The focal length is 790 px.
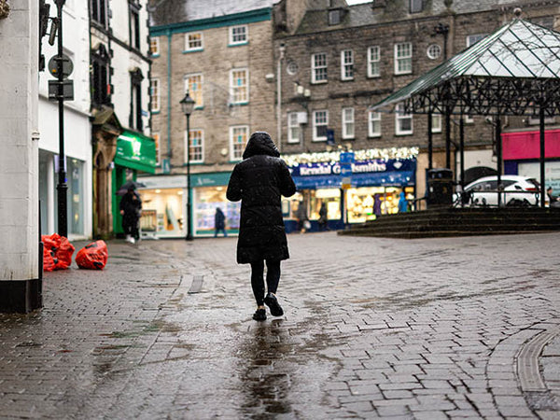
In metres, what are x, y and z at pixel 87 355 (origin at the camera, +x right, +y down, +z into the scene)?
(-1.49, 1.12, 6.06)

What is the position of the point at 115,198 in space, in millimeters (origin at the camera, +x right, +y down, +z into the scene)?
(-6134, -434, 29234)

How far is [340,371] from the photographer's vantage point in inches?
211

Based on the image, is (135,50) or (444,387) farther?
(135,50)

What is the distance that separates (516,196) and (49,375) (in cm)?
2738

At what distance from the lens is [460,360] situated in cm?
548

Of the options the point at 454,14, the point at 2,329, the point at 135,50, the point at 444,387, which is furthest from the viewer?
the point at 454,14

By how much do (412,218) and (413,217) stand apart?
25cm

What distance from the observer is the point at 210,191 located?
4603 centimetres

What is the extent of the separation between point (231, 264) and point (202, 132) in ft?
104

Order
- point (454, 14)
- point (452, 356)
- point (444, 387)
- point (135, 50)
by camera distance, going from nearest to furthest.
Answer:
1. point (444, 387)
2. point (452, 356)
3. point (135, 50)
4. point (454, 14)

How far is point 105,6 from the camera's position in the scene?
28.1 meters

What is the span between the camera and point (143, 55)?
32.7m

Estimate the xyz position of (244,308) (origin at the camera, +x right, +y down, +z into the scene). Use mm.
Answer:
(-395, 1083, 8633)

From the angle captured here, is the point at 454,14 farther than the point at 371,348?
Yes

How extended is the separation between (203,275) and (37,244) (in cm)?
445

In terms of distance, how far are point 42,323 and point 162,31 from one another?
4130cm

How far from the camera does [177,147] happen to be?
46188 millimetres

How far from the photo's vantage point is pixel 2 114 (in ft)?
26.8

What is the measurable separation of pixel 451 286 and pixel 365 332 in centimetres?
350

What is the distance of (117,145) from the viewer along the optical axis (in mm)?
28797

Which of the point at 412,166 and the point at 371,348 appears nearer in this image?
the point at 371,348

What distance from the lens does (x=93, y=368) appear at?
5.61 metres
